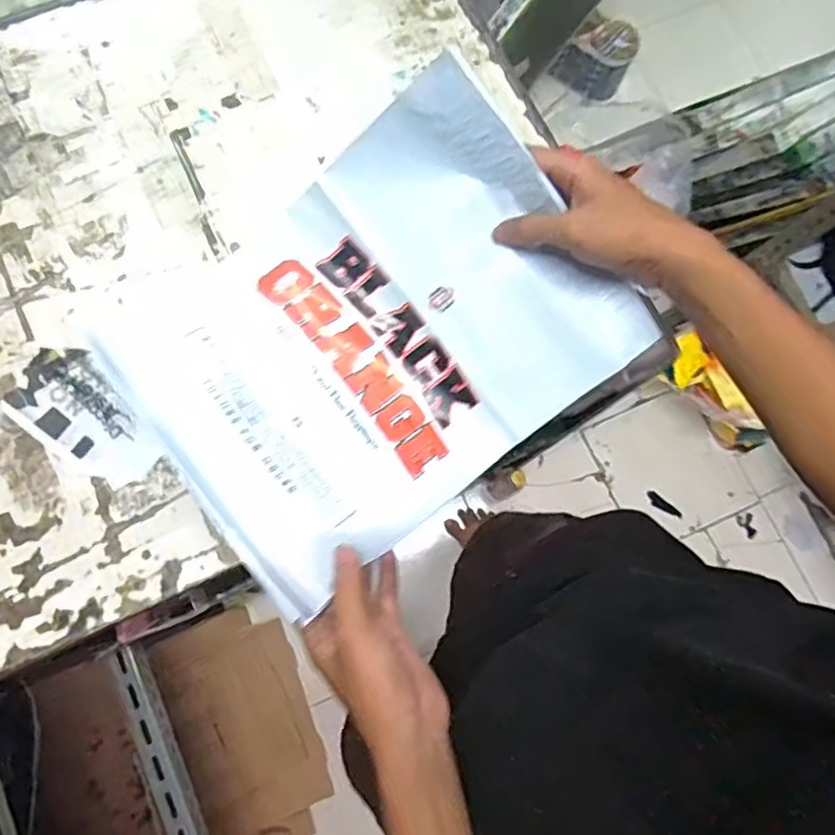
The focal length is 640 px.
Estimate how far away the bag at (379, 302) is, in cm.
44.9
